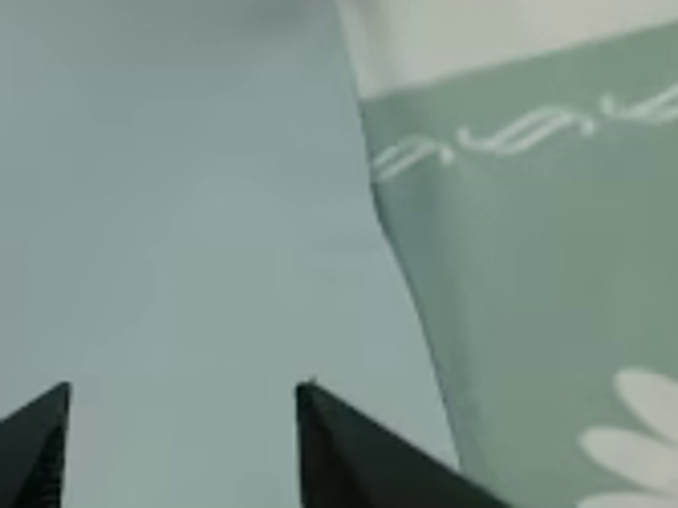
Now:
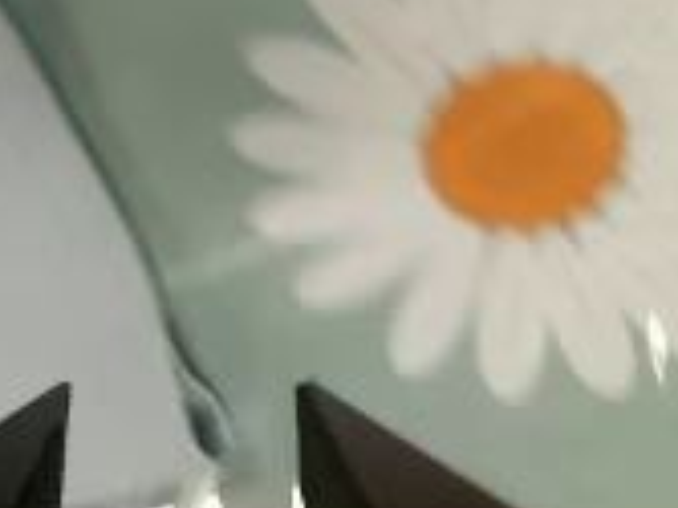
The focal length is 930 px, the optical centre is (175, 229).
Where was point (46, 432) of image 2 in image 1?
on the gripper
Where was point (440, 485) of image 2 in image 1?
on the gripper
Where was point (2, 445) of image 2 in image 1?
on the gripper
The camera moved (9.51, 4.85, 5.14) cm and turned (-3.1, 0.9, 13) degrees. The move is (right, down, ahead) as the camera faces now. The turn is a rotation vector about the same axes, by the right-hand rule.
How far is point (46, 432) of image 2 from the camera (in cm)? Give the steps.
Match in image 1: it moves with the camera, so can't triangulate
Depth ≈ 16.6 cm
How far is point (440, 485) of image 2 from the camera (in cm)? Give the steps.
Match in image 1: it moves with the camera, so can't triangulate
Depth ≈ 14.2 cm
